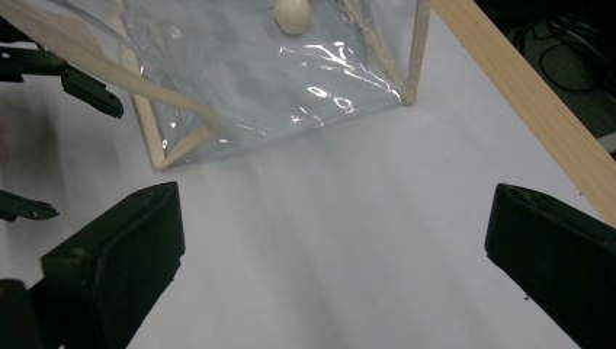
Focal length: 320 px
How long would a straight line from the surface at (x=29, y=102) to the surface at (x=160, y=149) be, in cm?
around 12.4 centimeters
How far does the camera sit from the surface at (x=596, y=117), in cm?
around 122.7 centimeters
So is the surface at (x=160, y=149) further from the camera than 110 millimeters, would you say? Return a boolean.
true
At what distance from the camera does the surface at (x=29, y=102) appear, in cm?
around 26.7 centimeters
